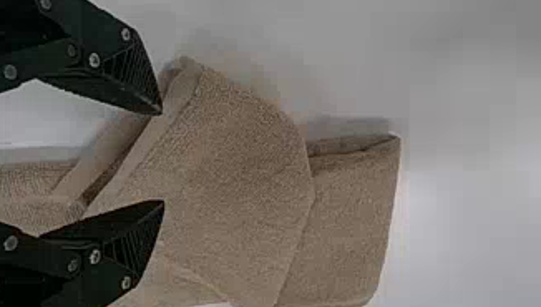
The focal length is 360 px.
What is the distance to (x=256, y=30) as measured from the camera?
23.9cm

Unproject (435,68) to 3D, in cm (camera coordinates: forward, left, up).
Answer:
(27.7, -13.0, 6.7)

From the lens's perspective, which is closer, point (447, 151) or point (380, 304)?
point (447, 151)

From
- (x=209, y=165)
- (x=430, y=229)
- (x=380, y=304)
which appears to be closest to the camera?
(x=209, y=165)

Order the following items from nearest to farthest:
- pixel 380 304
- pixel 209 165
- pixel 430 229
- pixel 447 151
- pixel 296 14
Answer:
pixel 296 14
pixel 209 165
pixel 447 151
pixel 430 229
pixel 380 304

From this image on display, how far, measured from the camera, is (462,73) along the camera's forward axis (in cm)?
28.4

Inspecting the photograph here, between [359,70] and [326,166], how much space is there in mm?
77

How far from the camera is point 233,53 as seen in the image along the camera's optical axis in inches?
9.59

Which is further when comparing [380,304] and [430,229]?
[380,304]

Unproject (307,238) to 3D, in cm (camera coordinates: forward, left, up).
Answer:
(31.2, -3.3, -7.4)

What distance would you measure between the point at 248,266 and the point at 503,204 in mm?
281

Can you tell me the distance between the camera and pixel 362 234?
0.319 metres

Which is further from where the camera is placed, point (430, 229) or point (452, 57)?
point (430, 229)

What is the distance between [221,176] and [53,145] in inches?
4.52

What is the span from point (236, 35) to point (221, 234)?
0.502ft

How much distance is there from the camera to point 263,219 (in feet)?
0.937

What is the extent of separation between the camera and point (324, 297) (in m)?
0.347

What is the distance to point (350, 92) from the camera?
27.4 cm

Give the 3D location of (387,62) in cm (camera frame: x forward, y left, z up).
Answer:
(26.7, -8.8, 6.9)

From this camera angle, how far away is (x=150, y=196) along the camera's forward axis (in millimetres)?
268

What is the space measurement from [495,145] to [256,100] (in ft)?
0.786

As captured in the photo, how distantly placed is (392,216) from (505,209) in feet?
0.458

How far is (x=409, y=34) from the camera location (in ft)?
0.852
